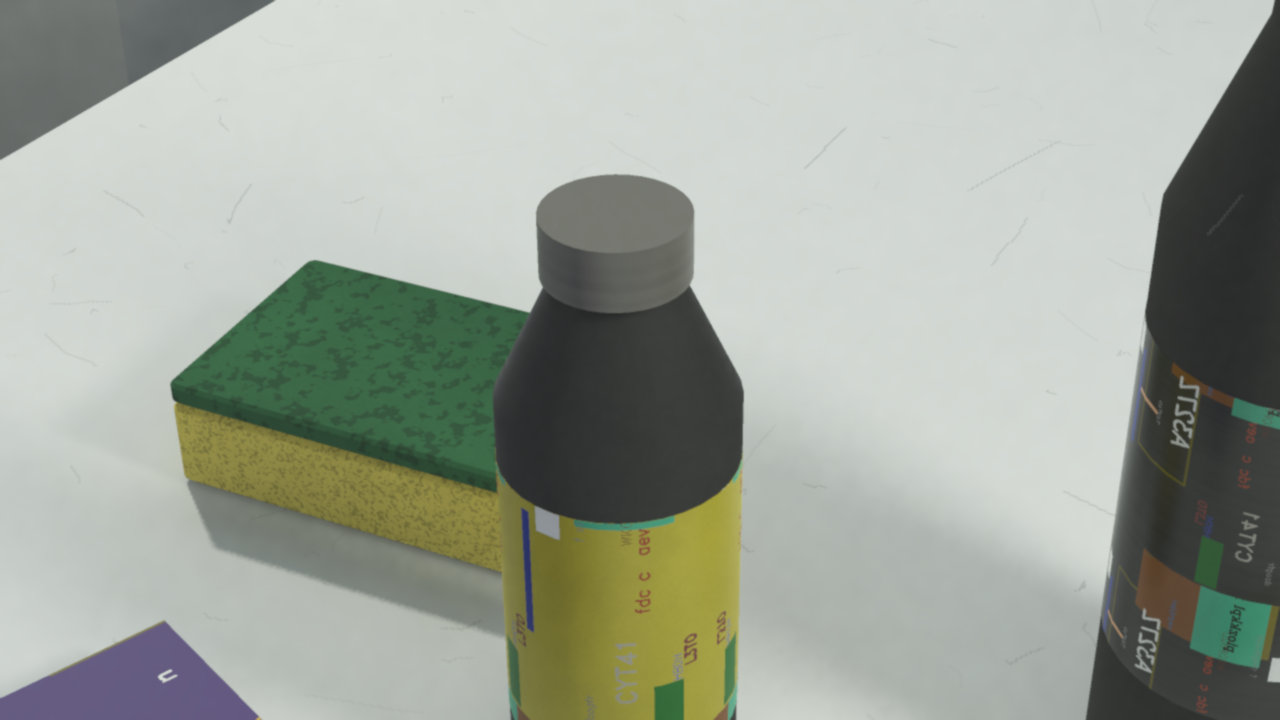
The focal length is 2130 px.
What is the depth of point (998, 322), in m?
0.619
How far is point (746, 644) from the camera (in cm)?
50.3
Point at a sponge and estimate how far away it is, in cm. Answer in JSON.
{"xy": [357, 408], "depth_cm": 53.0}
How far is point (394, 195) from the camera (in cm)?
68.5
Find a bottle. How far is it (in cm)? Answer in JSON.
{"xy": [619, 469], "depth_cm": 40.4}
